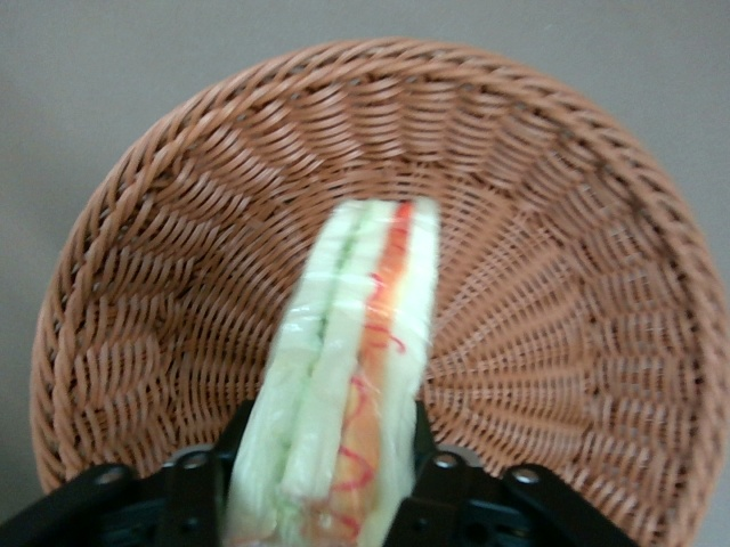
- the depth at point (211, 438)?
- 0.224 m.
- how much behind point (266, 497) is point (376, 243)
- 0.073 m.
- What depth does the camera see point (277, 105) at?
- 0.179 m.
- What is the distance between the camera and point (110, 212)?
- 0.173 m.
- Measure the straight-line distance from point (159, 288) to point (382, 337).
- 0.115 m.
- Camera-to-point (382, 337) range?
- 0.159 m.
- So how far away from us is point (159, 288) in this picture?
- 0.207 m.
